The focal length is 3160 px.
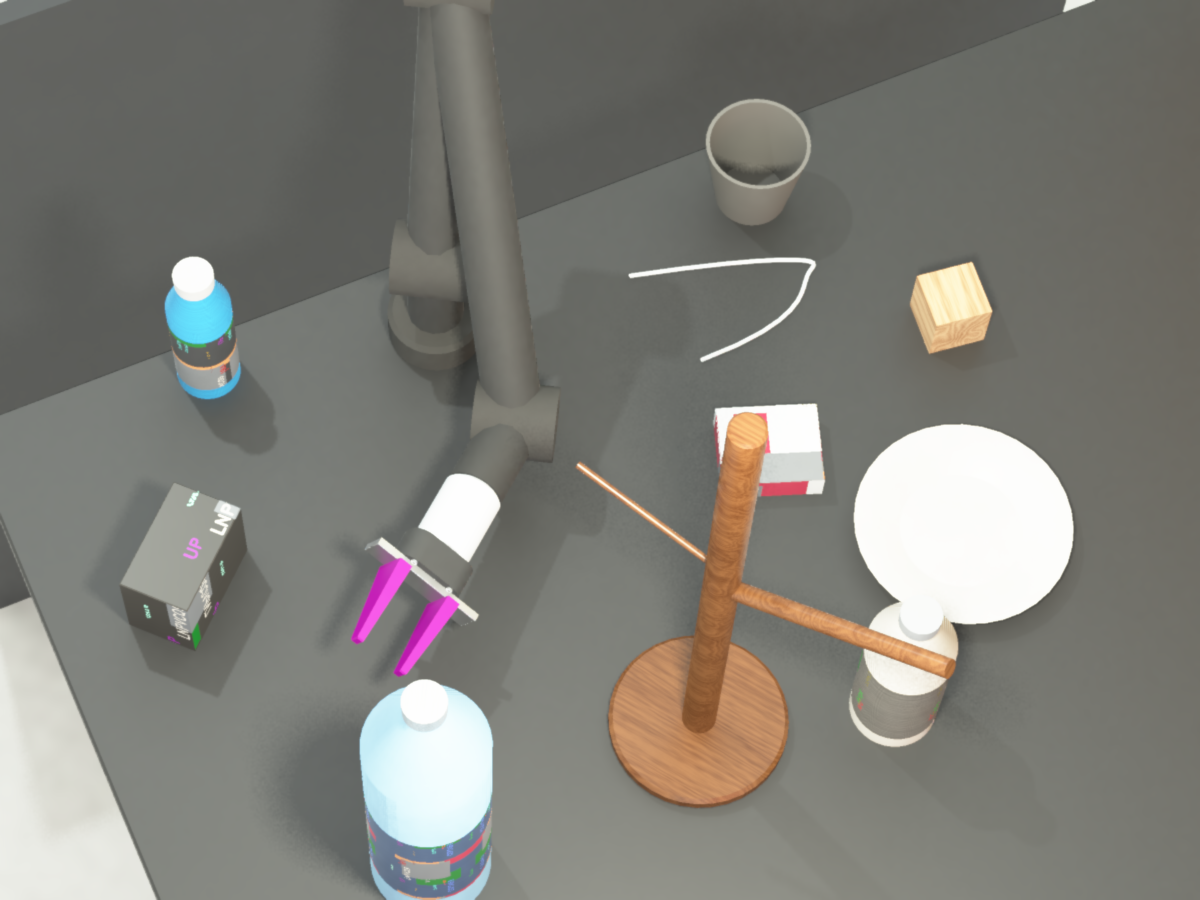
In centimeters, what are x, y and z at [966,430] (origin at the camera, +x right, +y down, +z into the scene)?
(28.5, -1.5, 245.3)

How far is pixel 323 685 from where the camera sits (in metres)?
2.360

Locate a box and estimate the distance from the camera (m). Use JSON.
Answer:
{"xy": [184, 566], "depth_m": 2.316}

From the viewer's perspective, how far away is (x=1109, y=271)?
2.541 meters

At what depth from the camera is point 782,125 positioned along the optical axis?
99.24 inches

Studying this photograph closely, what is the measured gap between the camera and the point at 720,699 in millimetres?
2351

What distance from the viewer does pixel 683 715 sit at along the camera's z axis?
2.331 metres

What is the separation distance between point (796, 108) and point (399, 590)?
0.961m

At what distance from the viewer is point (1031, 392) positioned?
249.0cm

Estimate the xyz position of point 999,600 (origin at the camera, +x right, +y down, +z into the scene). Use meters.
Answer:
(0.303, 0.114, 2.396)

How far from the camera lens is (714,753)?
233.2 centimetres

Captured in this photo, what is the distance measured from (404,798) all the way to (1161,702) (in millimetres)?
631

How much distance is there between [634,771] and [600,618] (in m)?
0.131

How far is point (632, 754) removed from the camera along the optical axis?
2.329 m

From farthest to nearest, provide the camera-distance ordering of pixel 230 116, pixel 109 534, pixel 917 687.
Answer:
pixel 230 116 → pixel 109 534 → pixel 917 687

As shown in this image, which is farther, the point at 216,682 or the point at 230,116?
the point at 230,116

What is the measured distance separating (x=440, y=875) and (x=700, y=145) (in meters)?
1.142

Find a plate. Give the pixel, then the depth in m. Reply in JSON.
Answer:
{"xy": [964, 522], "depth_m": 2.433}

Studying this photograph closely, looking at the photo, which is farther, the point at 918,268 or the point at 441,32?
the point at 918,268
